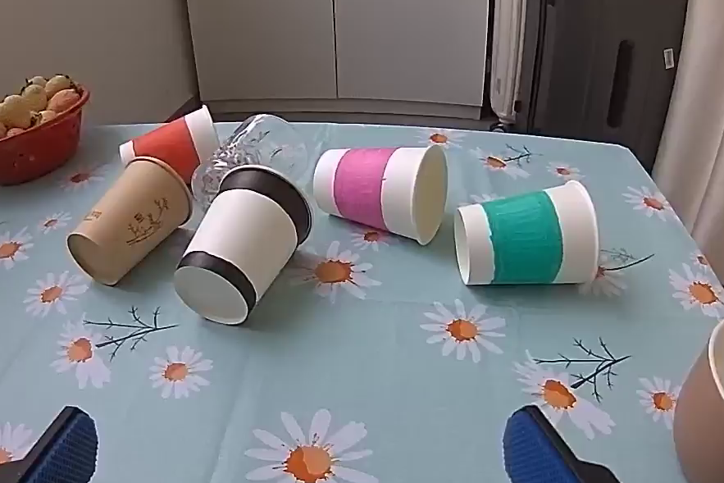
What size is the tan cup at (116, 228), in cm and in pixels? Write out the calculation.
Physical span ~ 10.4 cm
Opposite edges: (78, 264), (177, 173)
Span in the image = sqrt((177 - 78)**2 + (264 - 173)**2) = 134 px
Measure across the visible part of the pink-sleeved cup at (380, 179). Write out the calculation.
Physical span ~ 6.1 cm
Opposite edges: (379, 149), (383, 229)
Span in the image = sqrt((383 - 379)**2 + (229 - 149)**2) = 80 px
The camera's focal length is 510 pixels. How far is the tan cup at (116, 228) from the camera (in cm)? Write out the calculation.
Depth = focal length * physical span / span in the image = 510 * 10.4 / 134 = 39.6 cm
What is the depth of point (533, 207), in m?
0.304
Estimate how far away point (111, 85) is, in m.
1.247
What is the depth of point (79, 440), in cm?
9.9
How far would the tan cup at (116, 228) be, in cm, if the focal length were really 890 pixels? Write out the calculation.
Depth = focal length * physical span / span in the image = 890 * 10.4 / 134 = 69.1 cm
